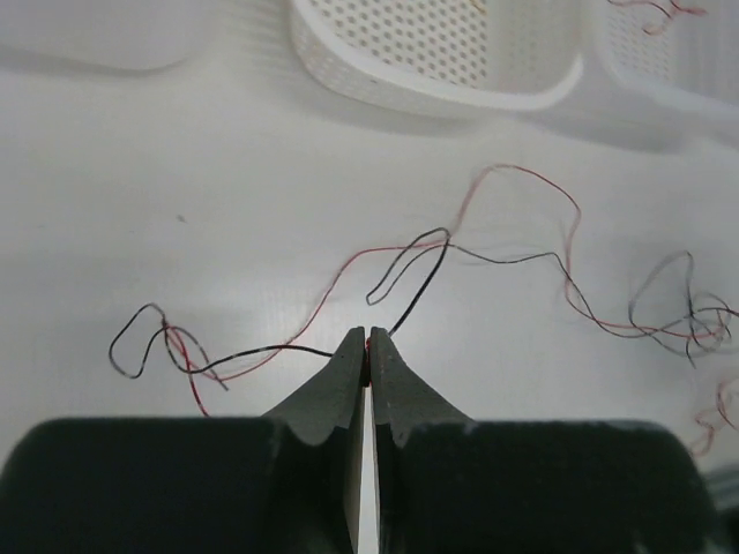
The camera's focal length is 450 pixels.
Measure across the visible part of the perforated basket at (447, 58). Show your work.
Physical size: about 21.4 cm
Edges: (300, 58), (579, 58)
Apparent size = 579 - 300 = 279 px
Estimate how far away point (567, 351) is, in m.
0.427
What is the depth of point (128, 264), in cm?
31.1
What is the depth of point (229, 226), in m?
0.334
